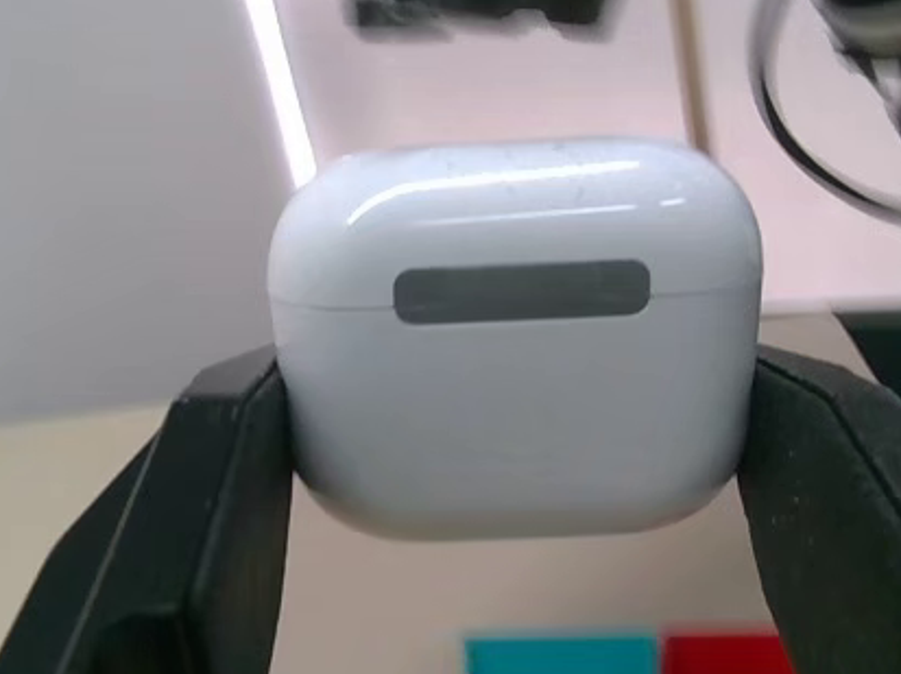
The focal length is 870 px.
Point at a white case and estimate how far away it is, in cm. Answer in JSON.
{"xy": [520, 323], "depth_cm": 8.5}
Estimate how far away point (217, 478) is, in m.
0.071
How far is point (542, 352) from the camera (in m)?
0.086
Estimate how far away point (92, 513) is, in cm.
6.7
